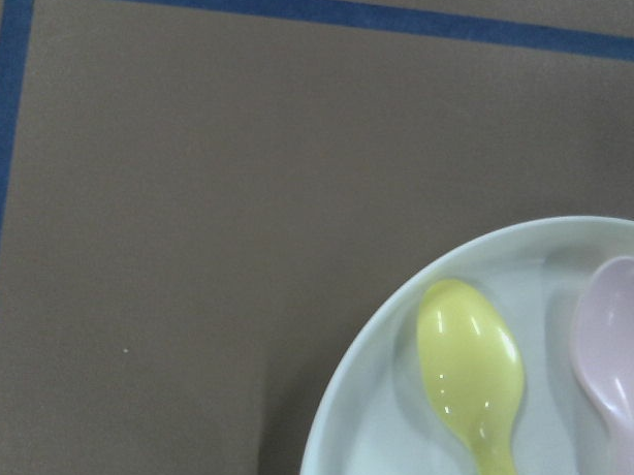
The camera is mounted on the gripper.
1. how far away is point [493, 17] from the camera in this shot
183 mm
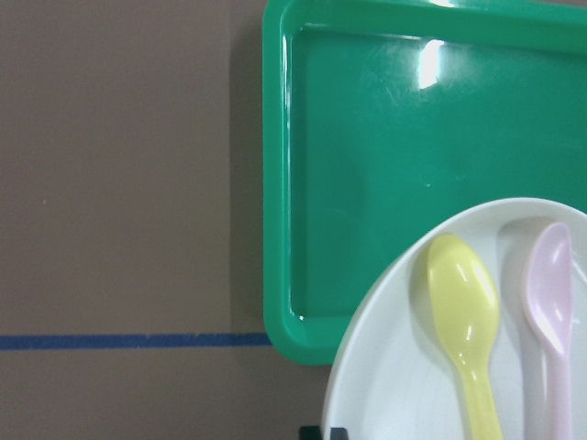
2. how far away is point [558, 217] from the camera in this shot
196 mm
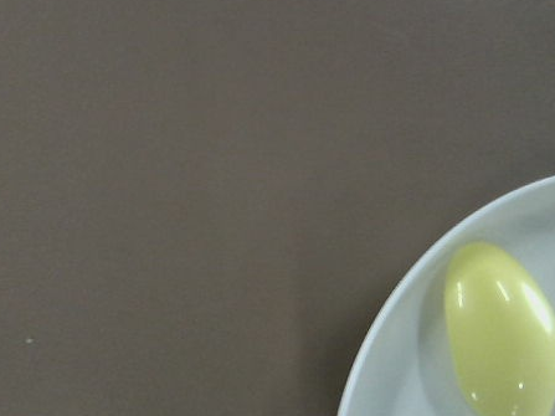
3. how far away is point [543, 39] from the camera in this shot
183 mm
